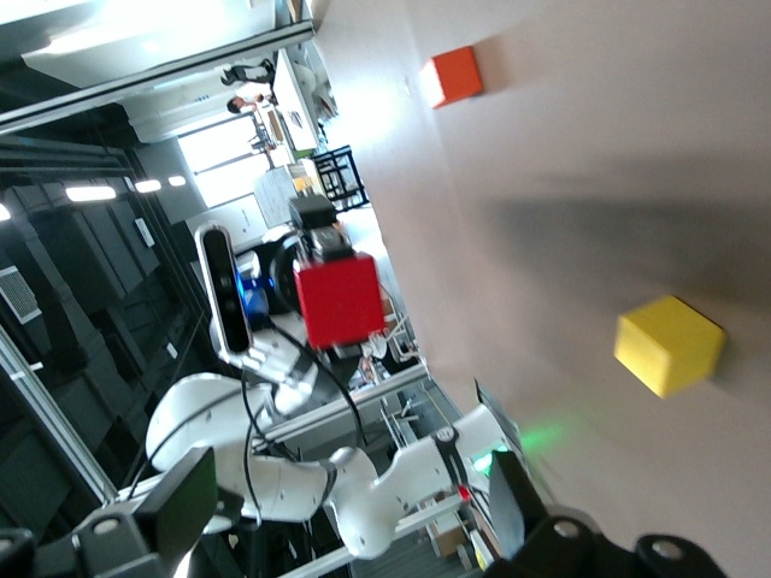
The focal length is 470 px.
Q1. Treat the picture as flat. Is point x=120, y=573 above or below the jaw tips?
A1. Below.

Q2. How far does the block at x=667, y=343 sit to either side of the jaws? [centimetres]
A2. 21.0 centimeters to the right.

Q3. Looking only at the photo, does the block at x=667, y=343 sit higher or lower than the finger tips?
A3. Higher.

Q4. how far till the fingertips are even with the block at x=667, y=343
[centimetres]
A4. 16.3 centimeters.

